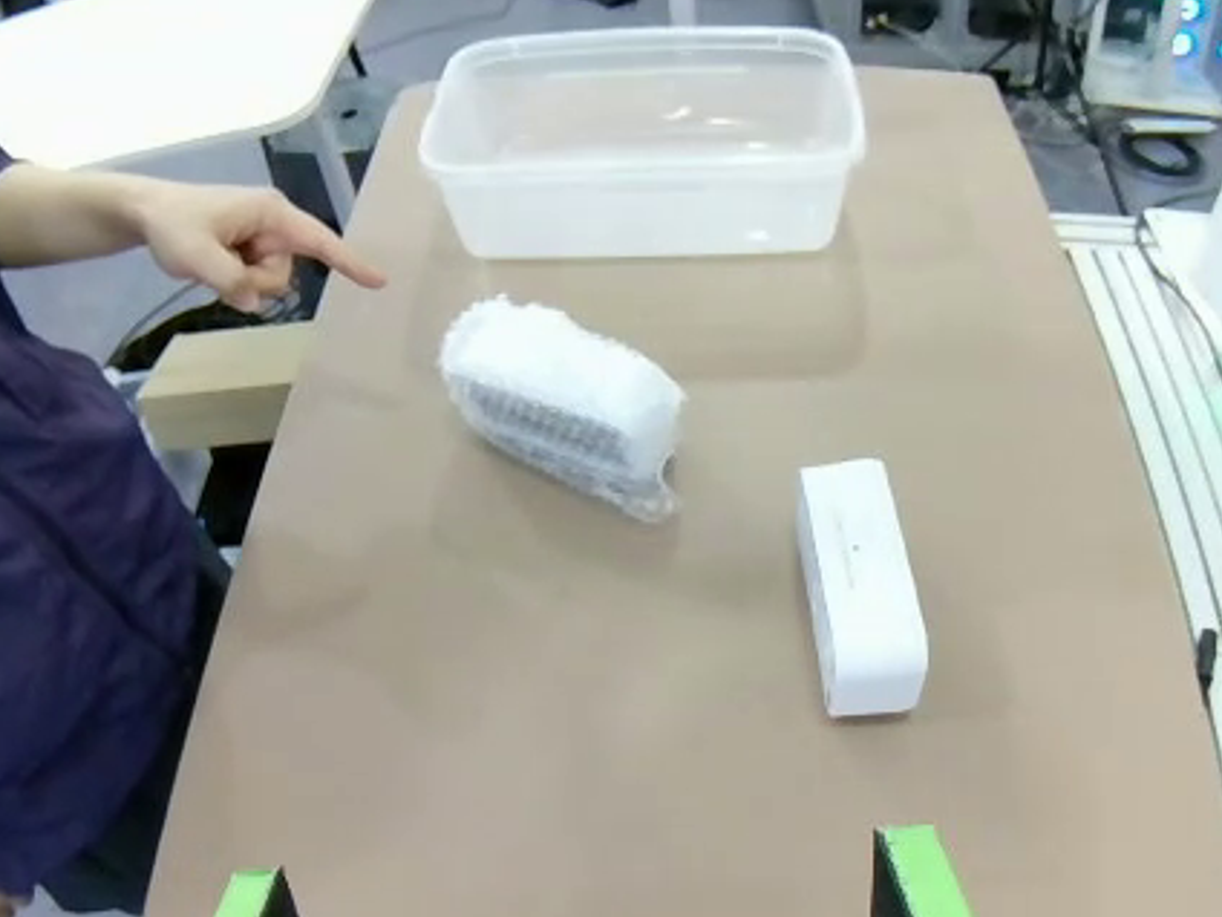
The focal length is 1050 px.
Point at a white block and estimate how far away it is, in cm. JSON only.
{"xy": [857, 566], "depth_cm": 52.6}
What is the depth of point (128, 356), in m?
2.085
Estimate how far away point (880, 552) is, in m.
0.528
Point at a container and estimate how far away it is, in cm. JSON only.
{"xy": [670, 177], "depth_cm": 69.8}
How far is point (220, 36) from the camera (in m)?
1.142
